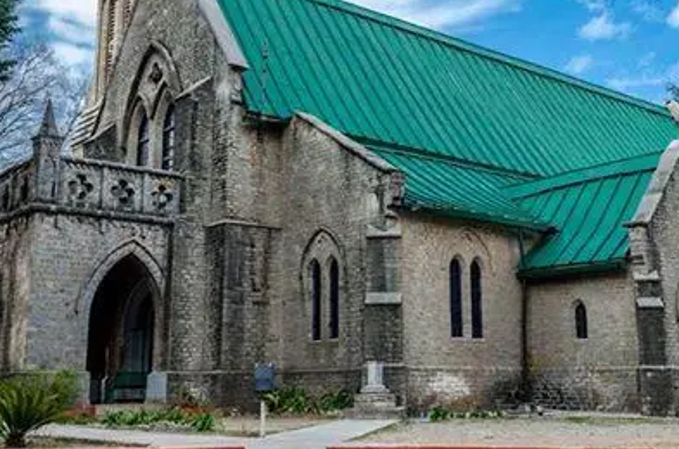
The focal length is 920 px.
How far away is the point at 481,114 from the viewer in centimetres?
2816

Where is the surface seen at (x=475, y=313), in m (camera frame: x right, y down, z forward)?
(3.23, 2.09, 21.94)

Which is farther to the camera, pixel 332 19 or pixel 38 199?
pixel 332 19

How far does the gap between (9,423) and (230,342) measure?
8734 millimetres

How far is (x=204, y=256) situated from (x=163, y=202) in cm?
160

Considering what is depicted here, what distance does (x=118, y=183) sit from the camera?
21.5 metres

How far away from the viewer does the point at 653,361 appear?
19.6 meters

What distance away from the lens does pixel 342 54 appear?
2635cm

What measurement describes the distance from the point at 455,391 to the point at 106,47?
33.6m

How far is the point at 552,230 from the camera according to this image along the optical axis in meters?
23.2

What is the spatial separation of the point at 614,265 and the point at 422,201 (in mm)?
4590

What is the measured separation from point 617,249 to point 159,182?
10.8 meters

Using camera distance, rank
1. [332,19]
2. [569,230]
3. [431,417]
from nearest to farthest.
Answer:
[431,417] < [569,230] < [332,19]

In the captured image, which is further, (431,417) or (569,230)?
(569,230)

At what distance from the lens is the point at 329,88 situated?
80.8 ft

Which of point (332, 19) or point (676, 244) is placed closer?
point (676, 244)

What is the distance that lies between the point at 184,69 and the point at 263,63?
84.3 inches

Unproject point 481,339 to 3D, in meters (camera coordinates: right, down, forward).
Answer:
(3.33, 2.68, 21.82)

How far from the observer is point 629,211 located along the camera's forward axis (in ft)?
71.4

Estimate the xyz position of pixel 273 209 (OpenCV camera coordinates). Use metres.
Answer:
(-1.60, -0.37, 22.80)

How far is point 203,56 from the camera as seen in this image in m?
23.5

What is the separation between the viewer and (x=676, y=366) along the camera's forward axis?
1982 centimetres

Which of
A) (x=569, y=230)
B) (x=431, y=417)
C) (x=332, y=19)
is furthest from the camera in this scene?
(x=332, y=19)
